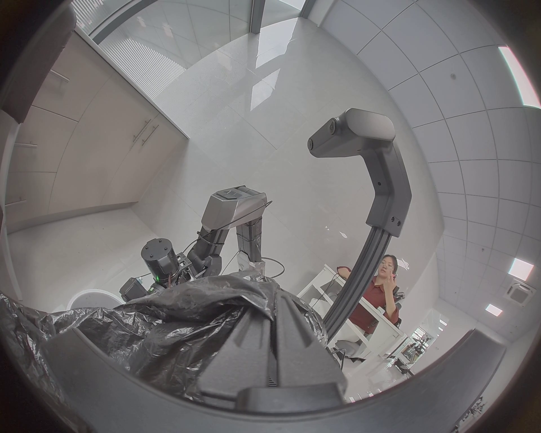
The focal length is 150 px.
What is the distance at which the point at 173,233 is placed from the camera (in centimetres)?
105.3

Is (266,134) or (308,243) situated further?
(308,243)

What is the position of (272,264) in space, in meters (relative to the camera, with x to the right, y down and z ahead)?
(0.013, 0.414, 1.273)

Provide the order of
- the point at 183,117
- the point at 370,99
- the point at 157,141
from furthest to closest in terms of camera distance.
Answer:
the point at 370,99
the point at 183,117
the point at 157,141

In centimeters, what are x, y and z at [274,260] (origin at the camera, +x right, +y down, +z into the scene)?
(2.8, 38.3, 126.8)

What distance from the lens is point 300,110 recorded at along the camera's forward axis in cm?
107.0

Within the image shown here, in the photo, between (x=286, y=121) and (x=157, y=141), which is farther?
(x=286, y=121)

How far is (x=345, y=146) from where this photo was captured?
0.165 metres

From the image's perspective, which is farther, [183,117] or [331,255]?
[331,255]

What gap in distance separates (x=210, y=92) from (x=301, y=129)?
825mm

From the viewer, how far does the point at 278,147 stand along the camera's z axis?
1.103m

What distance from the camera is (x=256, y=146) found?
107.3cm

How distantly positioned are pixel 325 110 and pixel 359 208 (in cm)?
99.1

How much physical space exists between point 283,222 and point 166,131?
1087 mm

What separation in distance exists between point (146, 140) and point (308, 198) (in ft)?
4.013

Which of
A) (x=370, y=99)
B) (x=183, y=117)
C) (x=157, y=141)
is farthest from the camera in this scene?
(x=370, y=99)

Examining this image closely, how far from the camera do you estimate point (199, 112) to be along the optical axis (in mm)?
935

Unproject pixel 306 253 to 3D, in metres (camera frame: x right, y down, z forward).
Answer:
(0.327, 0.332, 1.304)

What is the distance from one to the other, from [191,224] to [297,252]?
928 millimetres

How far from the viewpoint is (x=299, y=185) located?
1.187m

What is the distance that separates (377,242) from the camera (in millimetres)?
201

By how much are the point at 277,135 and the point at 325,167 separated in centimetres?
48.3

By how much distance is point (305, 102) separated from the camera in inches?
41.80
